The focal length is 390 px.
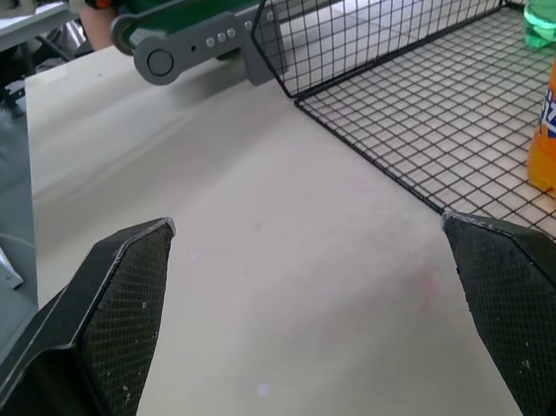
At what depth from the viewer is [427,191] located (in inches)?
9.67

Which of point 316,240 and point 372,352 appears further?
point 316,240

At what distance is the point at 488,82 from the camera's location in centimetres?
32.1

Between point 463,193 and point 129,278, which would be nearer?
point 129,278

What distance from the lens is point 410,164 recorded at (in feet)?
0.885

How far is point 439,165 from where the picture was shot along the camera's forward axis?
26.2cm

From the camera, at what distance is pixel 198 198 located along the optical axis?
0.290 m

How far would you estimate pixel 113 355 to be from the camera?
2.55 inches

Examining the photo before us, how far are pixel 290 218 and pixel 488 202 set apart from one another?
120 millimetres

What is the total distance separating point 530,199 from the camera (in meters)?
0.226

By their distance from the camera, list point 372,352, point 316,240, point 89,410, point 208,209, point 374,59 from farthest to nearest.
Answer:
point 374,59, point 208,209, point 316,240, point 372,352, point 89,410

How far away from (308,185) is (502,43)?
0.247m

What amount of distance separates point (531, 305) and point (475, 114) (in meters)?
0.264

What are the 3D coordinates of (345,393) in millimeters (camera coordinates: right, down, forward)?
(29, 81, 169)

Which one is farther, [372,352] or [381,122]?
[381,122]

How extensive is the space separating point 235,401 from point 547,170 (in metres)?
0.197

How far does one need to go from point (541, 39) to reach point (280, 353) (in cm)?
33.4

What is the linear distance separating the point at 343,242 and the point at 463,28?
30.7 centimetres

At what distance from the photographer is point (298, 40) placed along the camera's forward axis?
43.3cm

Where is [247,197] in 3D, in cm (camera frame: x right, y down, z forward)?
(-2.2, -0.7, 27.9)

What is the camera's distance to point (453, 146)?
27.4 cm

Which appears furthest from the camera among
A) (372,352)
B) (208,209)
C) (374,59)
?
(374,59)

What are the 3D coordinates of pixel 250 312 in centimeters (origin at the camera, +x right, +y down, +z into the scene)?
(-1.5, 5.6, 20.9)
